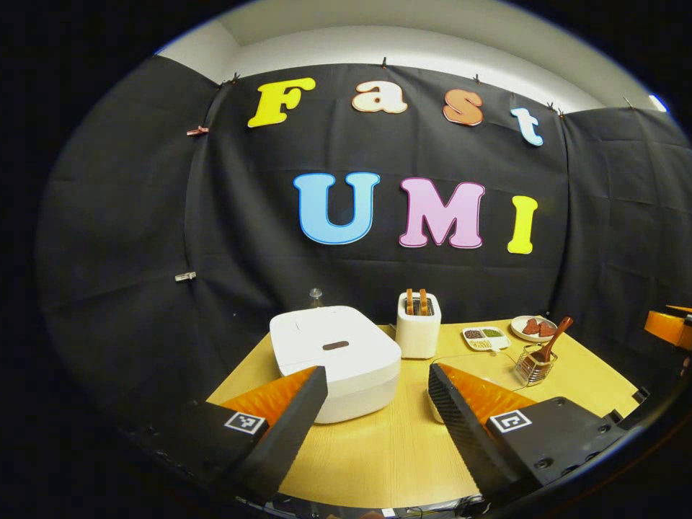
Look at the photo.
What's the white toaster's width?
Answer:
0.119 meters.
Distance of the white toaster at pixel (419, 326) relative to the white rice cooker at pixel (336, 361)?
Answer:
0.298 meters.
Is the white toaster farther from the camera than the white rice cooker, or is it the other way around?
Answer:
The white toaster.
